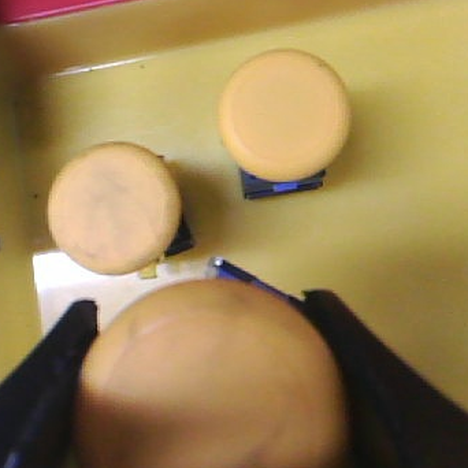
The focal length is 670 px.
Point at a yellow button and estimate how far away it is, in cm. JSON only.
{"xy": [285, 108], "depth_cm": 19.1}
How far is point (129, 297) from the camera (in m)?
0.263
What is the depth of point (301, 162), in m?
0.190
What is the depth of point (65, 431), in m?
0.082
